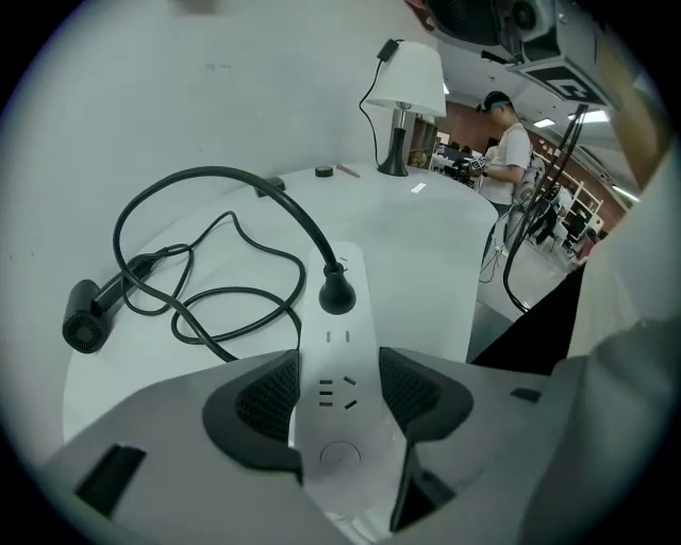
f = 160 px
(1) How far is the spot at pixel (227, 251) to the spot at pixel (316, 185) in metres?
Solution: 0.236
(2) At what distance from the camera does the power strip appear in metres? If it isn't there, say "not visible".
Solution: 0.097
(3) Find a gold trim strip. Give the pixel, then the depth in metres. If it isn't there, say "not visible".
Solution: not visible
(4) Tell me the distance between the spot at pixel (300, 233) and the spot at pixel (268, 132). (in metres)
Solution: 0.358
